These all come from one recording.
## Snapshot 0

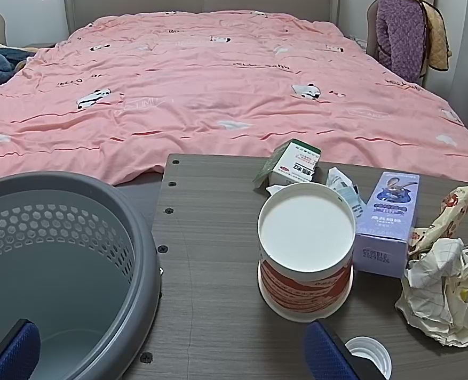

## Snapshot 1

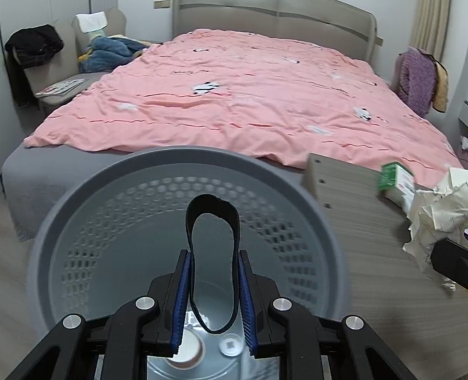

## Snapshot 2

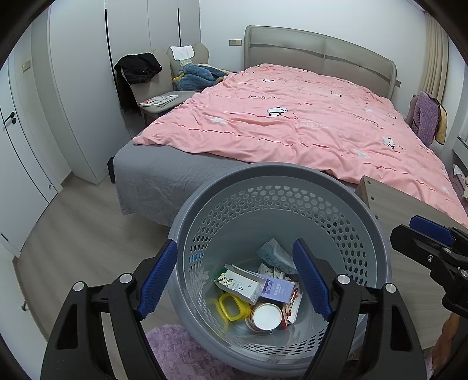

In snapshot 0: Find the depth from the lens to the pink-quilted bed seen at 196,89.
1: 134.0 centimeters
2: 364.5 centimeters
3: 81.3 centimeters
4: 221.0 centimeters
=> 3: 81.3 centimeters
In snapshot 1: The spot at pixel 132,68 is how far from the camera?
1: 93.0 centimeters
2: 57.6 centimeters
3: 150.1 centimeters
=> 1: 93.0 centimeters
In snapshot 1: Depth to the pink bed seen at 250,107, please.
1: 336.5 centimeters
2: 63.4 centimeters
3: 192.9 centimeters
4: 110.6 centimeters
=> 2: 63.4 centimeters
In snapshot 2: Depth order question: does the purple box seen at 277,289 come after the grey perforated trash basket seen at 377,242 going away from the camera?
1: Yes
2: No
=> 1: Yes
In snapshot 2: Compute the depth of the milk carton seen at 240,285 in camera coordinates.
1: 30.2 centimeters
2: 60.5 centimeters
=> 1: 30.2 centimeters
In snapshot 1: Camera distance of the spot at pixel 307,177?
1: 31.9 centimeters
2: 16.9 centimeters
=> 1: 31.9 centimeters
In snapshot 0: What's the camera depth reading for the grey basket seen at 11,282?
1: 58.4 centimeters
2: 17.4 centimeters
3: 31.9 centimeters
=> 3: 31.9 centimeters
